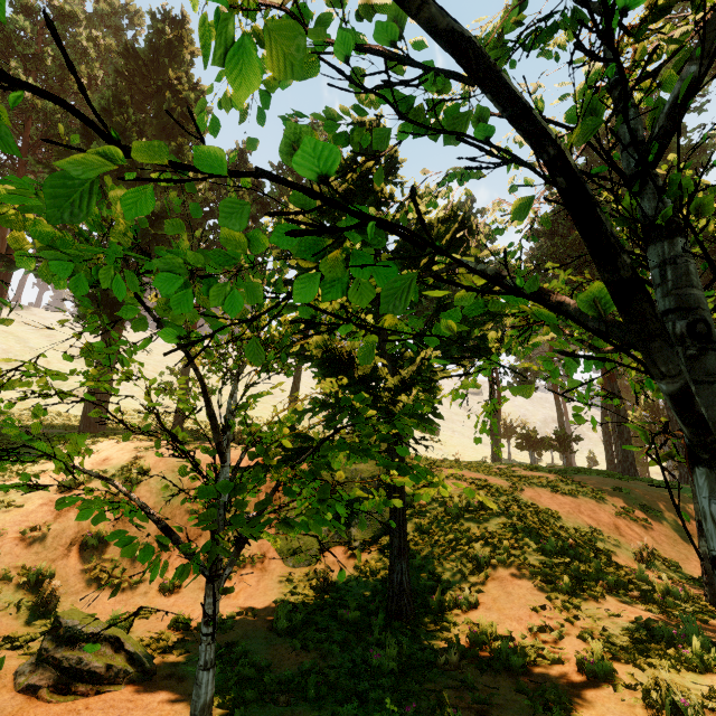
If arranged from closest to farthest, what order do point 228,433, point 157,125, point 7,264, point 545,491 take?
point 228,433, point 545,491, point 7,264, point 157,125

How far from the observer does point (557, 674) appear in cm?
602

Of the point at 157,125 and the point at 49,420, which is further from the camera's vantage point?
the point at 49,420

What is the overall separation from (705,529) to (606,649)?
7.54 metres

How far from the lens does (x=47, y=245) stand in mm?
1844

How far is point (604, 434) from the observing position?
36.1 metres

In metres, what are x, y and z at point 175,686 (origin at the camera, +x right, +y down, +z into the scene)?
(-2.72, 4.88, 5.32)

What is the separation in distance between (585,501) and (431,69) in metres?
18.6

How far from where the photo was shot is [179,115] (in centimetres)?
2425

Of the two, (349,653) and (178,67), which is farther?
(178,67)

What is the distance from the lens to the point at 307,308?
92.2 inches

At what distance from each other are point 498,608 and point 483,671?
2.69m

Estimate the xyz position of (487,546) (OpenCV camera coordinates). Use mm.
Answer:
(3939, 5747, 10914)

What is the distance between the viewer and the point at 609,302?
1.32 meters

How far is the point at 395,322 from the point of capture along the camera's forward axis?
2.74 meters

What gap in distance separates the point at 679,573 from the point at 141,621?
16.6 metres

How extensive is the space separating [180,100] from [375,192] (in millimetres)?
24038

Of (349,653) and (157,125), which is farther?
(157,125)

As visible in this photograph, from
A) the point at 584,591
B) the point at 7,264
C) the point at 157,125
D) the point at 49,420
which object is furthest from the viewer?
the point at 49,420

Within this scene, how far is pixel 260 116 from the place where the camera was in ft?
12.2

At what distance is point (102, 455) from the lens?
13.9 meters

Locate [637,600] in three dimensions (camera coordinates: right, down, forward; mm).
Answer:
(6841, 5936, 8773)

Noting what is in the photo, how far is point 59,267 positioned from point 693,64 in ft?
10.0
